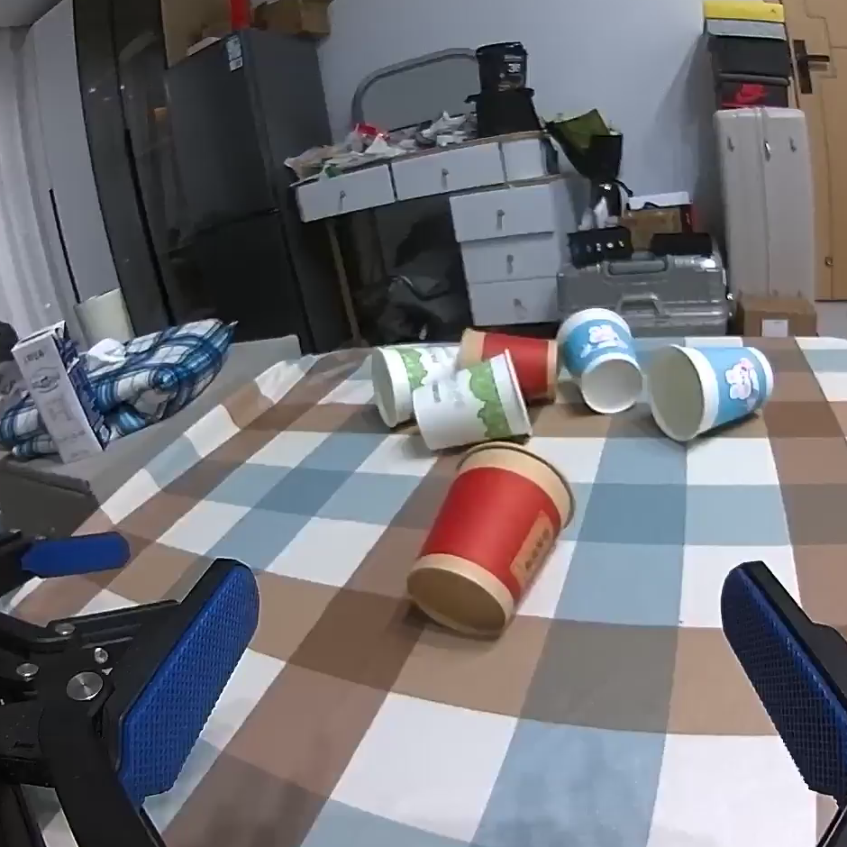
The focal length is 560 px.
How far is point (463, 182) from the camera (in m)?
1.687
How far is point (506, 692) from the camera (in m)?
0.224
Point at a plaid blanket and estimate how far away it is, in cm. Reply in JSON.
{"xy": [168, 368], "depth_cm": 47.3}
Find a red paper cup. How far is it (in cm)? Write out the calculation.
Location: (504, 511)
Edge pixels: (452, 628), (532, 452)
Size in the image = √((532 − 452)² + (628 − 452)²) = 193 px
Actual size ≈ 9.8 cm
Distance from the camera = focal length × actual size ÷ size in the image = 560 × 9.8 ÷ 193 = 28.4 cm
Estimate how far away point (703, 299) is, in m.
1.384
